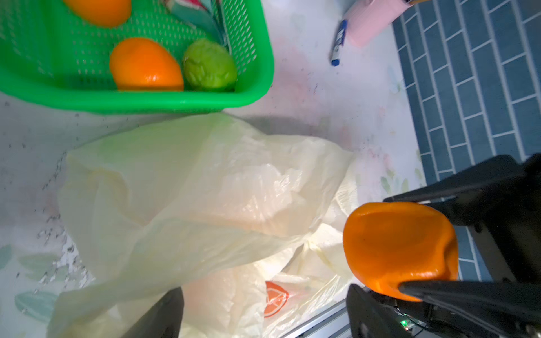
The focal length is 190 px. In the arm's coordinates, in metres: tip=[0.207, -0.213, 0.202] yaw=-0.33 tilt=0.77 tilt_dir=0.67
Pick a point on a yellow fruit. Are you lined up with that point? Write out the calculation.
Yellow fruit: pixel (143, 66)
Going straight down, the gripper lands at: (195, 244)
Gap right in the image ≈ -0.074 m
Gap up in the image ≈ 0.184 m
Image right, in the arm's axes = (cos(yaw), sin(yaw)) = (cos(-0.33), sin(-0.33)) = (0.946, -0.324)
Image up, in the arm's axes = (-sin(yaw), cos(yaw)) = (0.324, 0.946)
Move = gap right × image right + gap up × image up = -0.074 × (0.946, -0.324) + 0.184 × (0.324, 0.946) = (-0.010, 0.198) m
Target = tip + move = (0.207, -0.213) + (-0.010, 0.198) = (0.197, -0.015) m
Length of the move = √((-0.010)² + 0.198²) = 0.198 m
Lined up (within 0.02 m)? 0.198 ≥ 0.02, so no
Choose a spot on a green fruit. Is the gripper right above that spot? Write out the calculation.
Green fruit: pixel (207, 60)
Going straight down, the gripper lands at: (195, 244)
Gap right in the image ≈ -0.009 m (measured parallel to the ground, though from here the point appears right of the landing spot)
Gap up in the image ≈ 0.212 m
Image right, in the arm's axes = (cos(yaw), sin(yaw)) = (cos(-0.33), sin(-0.33)) = (0.946, -0.324)
Image up, in the arm's axes = (-sin(yaw), cos(yaw)) = (0.324, 0.946)
Move = gap right × image right + gap up × image up = -0.009 × (0.946, -0.324) + 0.212 × (0.324, 0.946) = (0.060, 0.203) m
Target = tip + move = (0.207, -0.213) + (0.060, 0.203) = (0.267, -0.010) m
Length of the move = √(0.060² + 0.203²) = 0.212 m
Lined up (within 0.02 m)? 0.212 ≥ 0.02, so no
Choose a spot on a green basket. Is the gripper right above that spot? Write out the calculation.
Green basket: pixel (55, 49)
Going straight down, the gripper lands at: (195, 244)
Gap right in the image ≈ -0.167 m
Gap up in the image ≈ 0.216 m
Image right, in the arm's axes = (cos(yaw), sin(yaw)) = (cos(-0.33), sin(-0.33)) = (0.946, -0.324)
Image up, in the arm's axes = (-sin(yaw), cos(yaw)) = (0.324, 0.946)
Move = gap right × image right + gap up × image up = -0.167 × (0.946, -0.324) + 0.216 × (0.324, 0.946) = (-0.088, 0.258) m
Target = tip + move = (0.207, -0.213) + (-0.088, 0.258) = (0.119, 0.045) m
Length of the move = √((-0.088)² + 0.258²) = 0.273 m
Lined up (within 0.02 m)? 0.273 ≥ 0.02, so no
